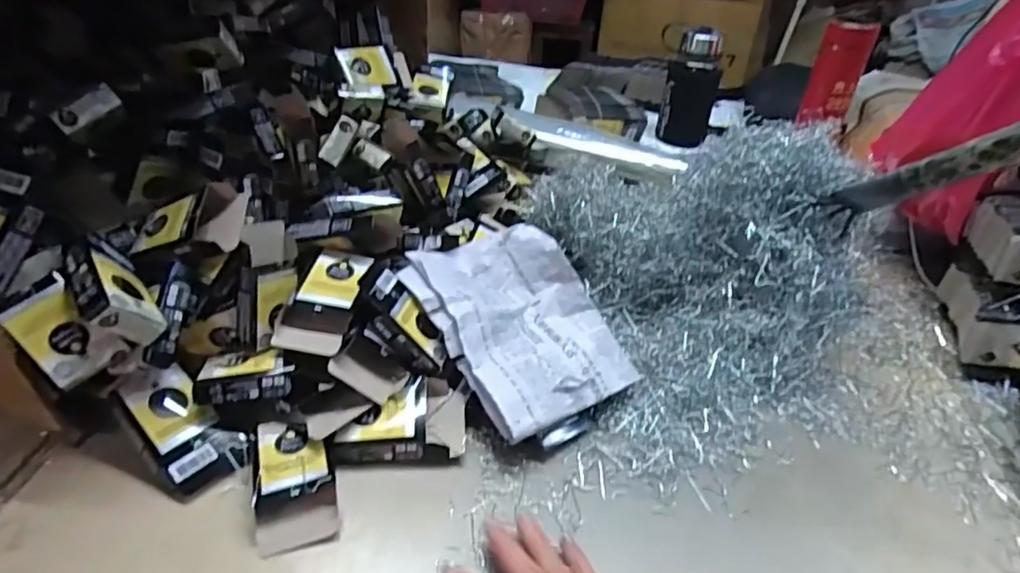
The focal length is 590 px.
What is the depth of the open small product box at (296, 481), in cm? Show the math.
Endpoints: (278, 422), (294, 550)
True size ≈ 9.5 cm
Size in pixels = sqrt((294 - 278)^2 + (550 - 422)^2) = 129 px
Distance = focal length * true size / size in pixels = 590 * 9.5 / 129 = 43.4 cm
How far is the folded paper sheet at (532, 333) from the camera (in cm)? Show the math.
Endpoints: (466, 244), (576, 414)
True size ≈ 17.8 cm
Size in pixels = sqrt((576 - 466)^2 + (414 - 244)^2) = 202 px
Distance = focal length * true size / size in pixels = 590 * 17.8 / 202 = 52.0 cm
